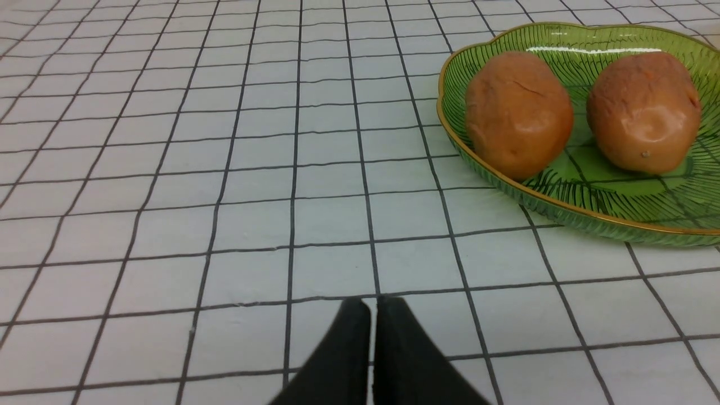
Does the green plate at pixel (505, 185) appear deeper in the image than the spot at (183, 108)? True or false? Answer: false
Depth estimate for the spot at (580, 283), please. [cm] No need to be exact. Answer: 29 cm
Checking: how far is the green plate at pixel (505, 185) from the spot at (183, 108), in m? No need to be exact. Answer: 0.27 m
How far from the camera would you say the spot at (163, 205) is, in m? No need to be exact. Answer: 0.33 m
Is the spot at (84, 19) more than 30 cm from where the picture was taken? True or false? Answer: true
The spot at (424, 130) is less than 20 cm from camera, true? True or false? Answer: false
